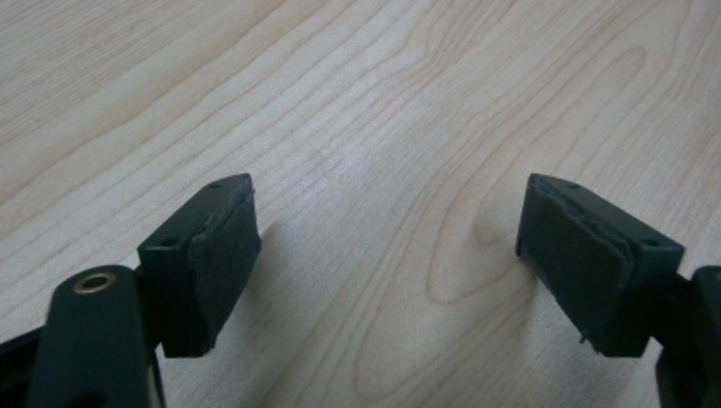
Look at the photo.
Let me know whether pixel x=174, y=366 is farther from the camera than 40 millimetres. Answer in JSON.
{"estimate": true}
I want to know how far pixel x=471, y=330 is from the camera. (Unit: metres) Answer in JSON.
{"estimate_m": 0.096}
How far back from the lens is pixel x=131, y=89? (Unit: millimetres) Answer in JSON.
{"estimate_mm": 129}
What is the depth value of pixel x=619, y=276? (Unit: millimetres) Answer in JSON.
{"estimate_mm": 64}
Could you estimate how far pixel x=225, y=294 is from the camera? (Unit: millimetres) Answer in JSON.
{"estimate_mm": 76}
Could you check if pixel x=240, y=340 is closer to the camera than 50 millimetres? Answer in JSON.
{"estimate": false}
